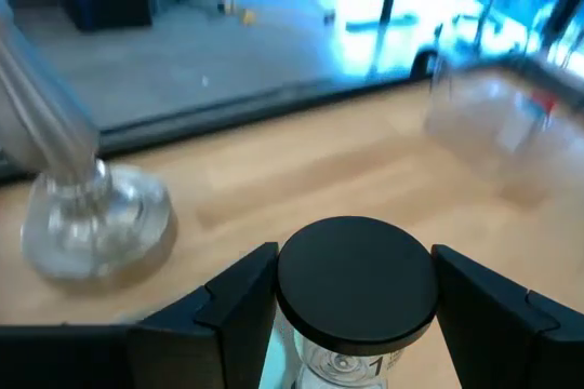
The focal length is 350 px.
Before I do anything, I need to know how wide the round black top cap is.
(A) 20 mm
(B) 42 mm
(B)
